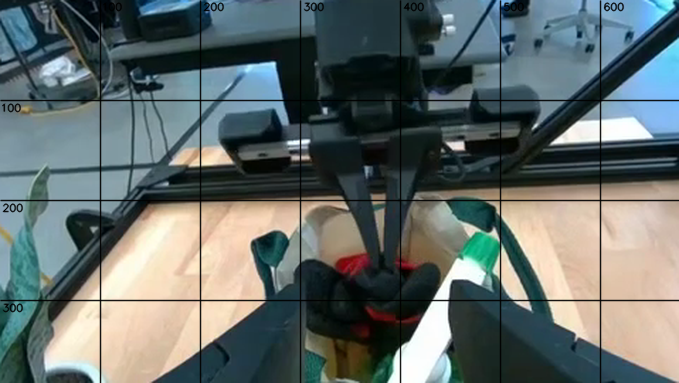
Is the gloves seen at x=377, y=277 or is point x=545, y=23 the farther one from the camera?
Point x=545, y=23.

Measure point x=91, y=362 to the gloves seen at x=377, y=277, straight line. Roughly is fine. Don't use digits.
Thirty-four centimetres.

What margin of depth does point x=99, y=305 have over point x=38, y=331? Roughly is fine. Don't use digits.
Twenty-three centimetres.

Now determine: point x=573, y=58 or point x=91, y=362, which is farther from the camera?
Point x=573, y=58.

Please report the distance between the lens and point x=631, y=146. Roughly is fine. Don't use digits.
Sixty centimetres.

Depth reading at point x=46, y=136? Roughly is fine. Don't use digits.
Three hundred forty-seven centimetres.

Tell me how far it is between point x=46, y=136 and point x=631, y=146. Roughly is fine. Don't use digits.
Three hundred ninety-one centimetres.

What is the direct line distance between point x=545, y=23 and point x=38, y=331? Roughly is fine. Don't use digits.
Four hundred forty-six centimetres.

